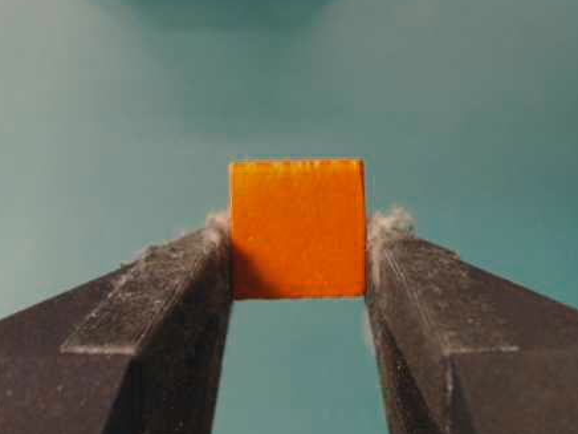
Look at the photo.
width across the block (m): 0.025
